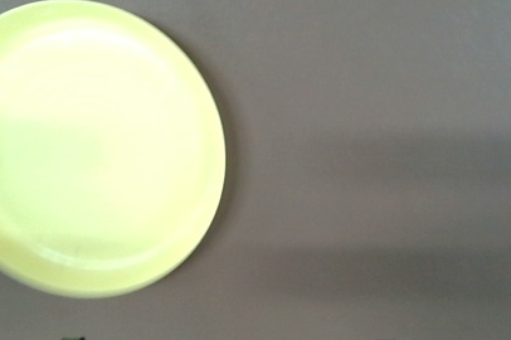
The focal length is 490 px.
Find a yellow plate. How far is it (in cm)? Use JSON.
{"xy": [77, 154], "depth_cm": 31.1}
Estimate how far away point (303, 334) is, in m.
0.34
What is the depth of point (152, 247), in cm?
31.8
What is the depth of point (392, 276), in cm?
32.5
